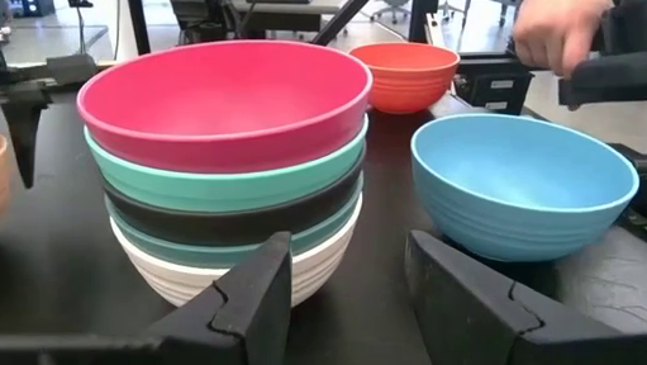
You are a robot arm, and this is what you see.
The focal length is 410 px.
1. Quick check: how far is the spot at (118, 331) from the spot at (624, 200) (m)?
0.31 metres
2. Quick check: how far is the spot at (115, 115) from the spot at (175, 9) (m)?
0.46 metres
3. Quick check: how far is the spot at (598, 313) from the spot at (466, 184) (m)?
0.13 metres
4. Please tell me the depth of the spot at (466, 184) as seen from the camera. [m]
0.36 metres
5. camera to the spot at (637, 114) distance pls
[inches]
111 inches
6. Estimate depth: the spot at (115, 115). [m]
0.22 metres
